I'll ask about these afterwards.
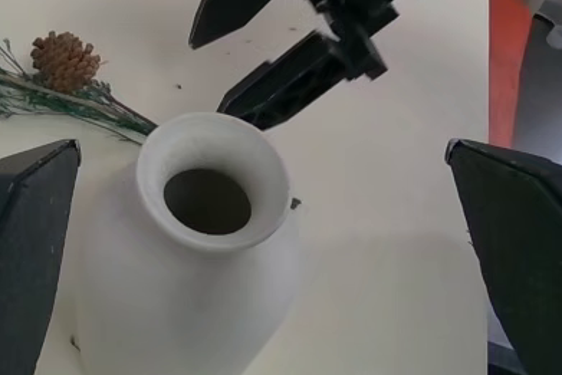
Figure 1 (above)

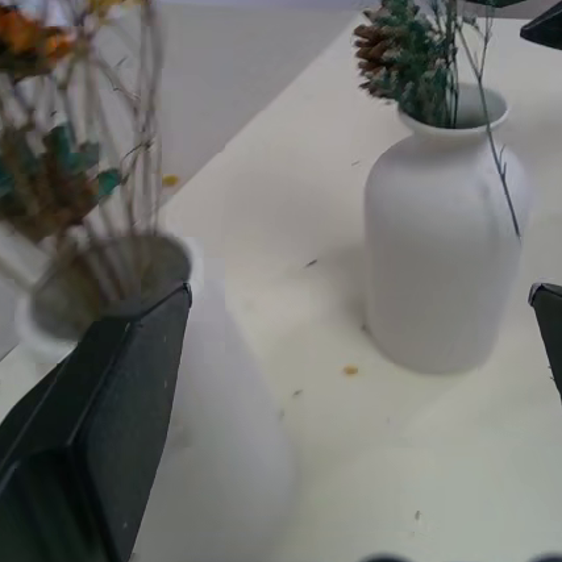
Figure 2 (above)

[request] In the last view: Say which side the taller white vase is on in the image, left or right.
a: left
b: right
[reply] b
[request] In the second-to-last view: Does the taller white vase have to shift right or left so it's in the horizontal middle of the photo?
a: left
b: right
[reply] b
